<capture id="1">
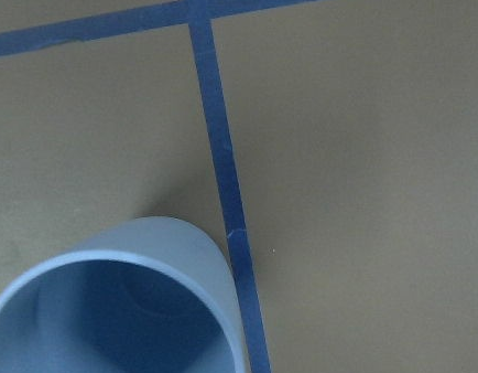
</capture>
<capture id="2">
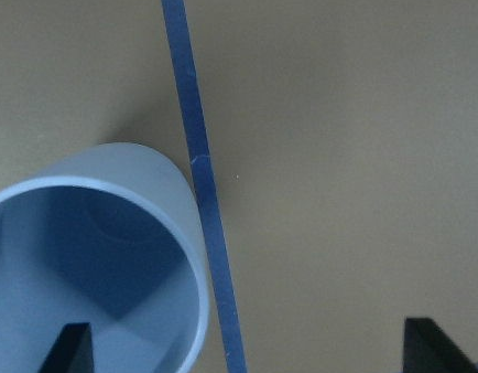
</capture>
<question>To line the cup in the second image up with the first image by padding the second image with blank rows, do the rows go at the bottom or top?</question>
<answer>top</answer>
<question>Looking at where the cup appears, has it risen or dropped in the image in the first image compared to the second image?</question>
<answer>dropped</answer>
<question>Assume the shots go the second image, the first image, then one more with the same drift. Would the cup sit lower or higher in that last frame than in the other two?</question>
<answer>lower</answer>
